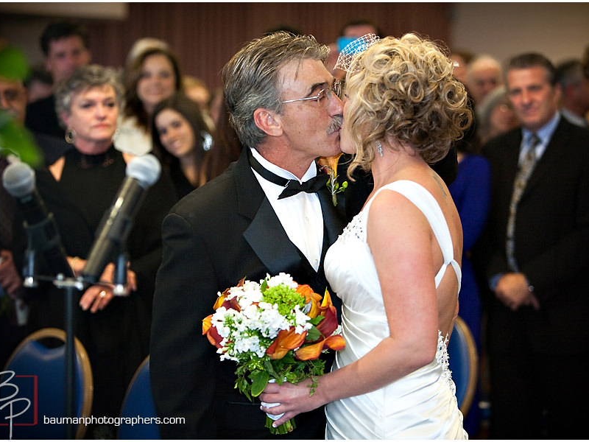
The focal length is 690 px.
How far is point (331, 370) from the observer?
193cm

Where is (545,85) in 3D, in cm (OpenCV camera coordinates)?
(137, -74, 377)

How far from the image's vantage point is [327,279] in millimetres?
1875

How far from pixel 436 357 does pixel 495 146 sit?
223 cm

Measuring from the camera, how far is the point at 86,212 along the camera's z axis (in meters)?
3.32

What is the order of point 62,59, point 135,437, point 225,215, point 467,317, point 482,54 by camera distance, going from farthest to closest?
point 482,54 > point 62,59 > point 467,317 > point 135,437 > point 225,215

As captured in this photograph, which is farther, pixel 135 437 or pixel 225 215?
pixel 135 437

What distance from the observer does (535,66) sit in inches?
149

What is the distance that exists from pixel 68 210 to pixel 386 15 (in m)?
4.34

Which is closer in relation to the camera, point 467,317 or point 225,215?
point 225,215

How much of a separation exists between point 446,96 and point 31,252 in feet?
7.75

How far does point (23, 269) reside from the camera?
11.2 ft

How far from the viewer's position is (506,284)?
3.63 meters

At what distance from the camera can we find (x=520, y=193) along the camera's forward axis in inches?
145

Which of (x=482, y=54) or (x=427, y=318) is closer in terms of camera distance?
(x=427, y=318)

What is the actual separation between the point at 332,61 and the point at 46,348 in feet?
5.10

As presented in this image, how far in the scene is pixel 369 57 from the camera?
1710 mm

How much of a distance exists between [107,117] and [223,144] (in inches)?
29.8

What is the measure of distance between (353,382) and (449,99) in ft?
2.43

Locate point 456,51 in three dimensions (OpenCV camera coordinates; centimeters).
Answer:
(145, -153, 619)

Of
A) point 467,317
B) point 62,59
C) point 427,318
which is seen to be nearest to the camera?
point 427,318

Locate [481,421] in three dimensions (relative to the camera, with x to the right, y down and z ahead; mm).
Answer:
(1196, 1280, 4392)

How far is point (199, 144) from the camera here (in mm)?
3717
